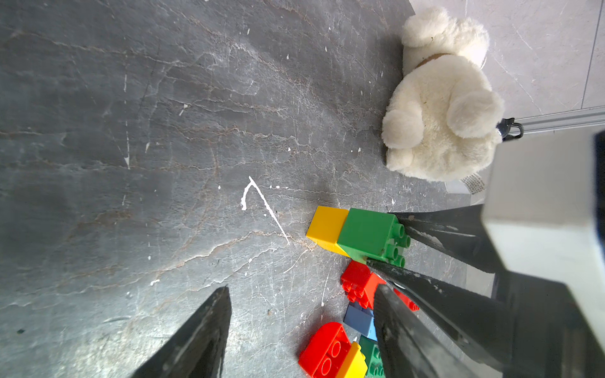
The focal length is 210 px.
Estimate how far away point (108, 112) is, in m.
0.116
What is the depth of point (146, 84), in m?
0.127
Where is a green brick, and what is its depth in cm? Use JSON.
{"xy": [372, 237], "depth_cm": 16.1}
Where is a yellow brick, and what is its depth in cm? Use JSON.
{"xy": [322, 232], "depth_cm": 19.8}
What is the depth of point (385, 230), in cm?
15.6
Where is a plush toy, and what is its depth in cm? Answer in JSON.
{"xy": [442, 138], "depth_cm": 27.4}
